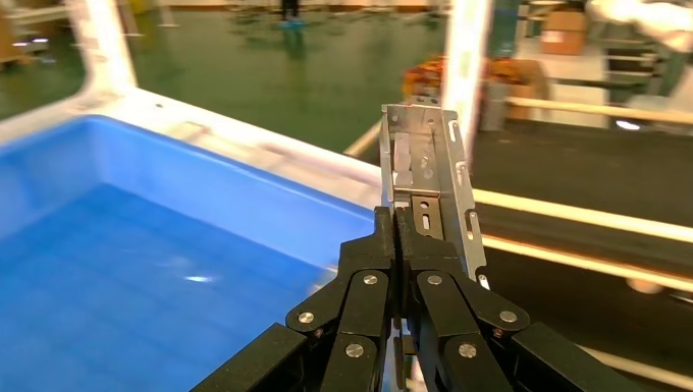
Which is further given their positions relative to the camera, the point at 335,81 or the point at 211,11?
the point at 211,11

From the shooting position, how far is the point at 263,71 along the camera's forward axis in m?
4.479

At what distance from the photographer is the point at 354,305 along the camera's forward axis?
0.356 feet

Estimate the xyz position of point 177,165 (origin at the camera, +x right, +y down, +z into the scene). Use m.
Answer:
(-0.156, -0.028, 0.420)

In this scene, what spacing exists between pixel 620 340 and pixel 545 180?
475 millimetres

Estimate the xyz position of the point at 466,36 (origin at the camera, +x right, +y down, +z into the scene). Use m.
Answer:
(0.111, -0.148, 0.413)

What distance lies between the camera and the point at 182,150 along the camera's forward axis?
16.18 inches

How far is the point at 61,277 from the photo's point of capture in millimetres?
359

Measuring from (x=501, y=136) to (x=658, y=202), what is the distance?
0.519 meters

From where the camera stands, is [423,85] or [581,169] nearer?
[581,169]

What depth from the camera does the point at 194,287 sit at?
36.5 cm

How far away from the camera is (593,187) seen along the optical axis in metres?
1.050

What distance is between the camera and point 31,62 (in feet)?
15.423

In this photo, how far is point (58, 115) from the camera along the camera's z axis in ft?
1.849

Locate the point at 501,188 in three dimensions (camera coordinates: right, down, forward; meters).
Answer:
(0.383, -0.017, 1.077)

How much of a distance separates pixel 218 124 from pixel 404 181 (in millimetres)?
447

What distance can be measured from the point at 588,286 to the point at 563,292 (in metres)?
0.092

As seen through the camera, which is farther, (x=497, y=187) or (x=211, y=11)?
(x=211, y=11)

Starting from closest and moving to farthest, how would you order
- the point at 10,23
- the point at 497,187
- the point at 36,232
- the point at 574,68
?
the point at 36,232, the point at 497,187, the point at 574,68, the point at 10,23

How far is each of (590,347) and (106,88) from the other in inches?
47.30

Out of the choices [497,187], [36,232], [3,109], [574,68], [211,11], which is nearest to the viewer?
[36,232]

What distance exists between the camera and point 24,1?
15.885ft

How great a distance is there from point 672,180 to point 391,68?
4.088 meters
